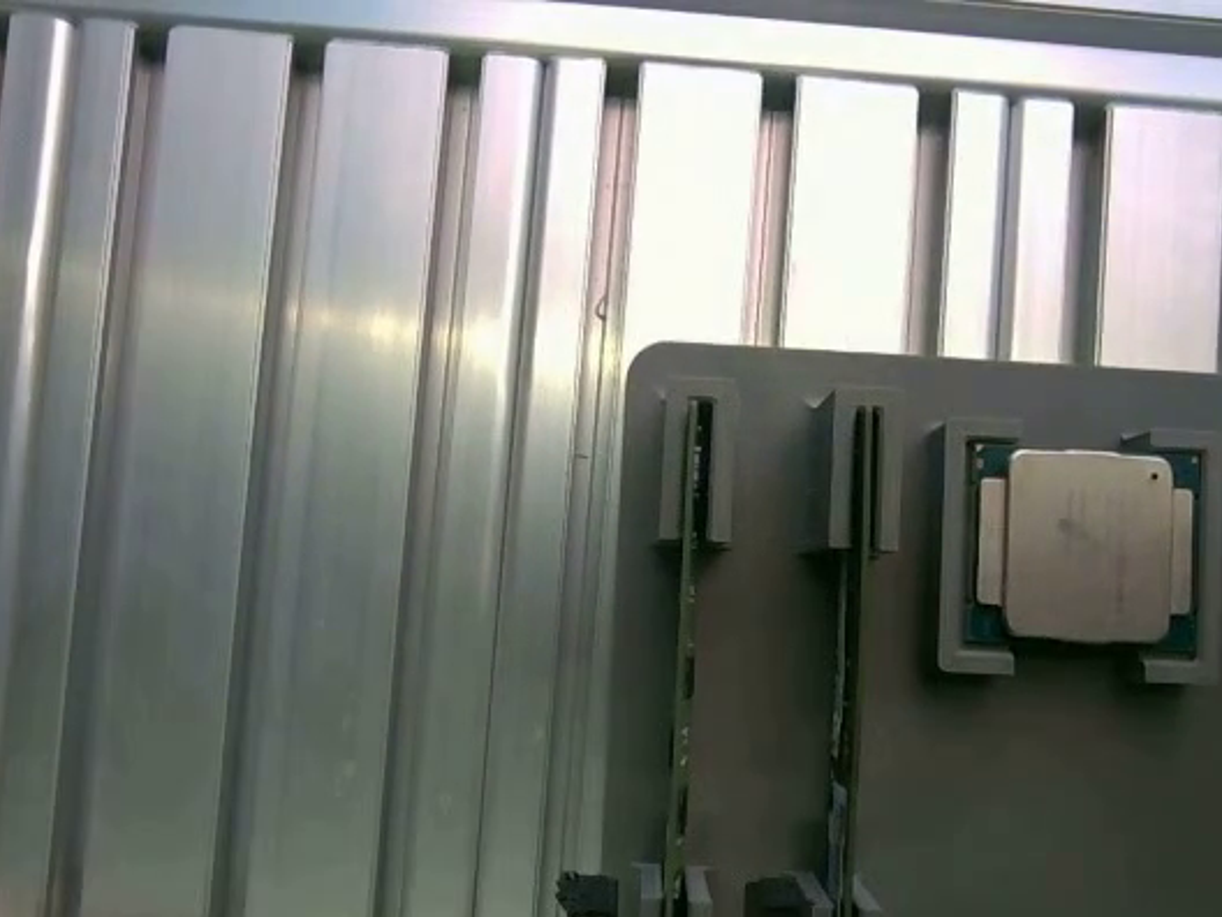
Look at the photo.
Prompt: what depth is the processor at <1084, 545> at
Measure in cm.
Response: 20.3 centimeters

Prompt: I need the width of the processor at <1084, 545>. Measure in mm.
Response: 51 millimeters

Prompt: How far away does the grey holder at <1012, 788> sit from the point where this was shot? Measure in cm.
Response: 21.4 centimeters

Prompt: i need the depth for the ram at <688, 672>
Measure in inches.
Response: 8.0 inches

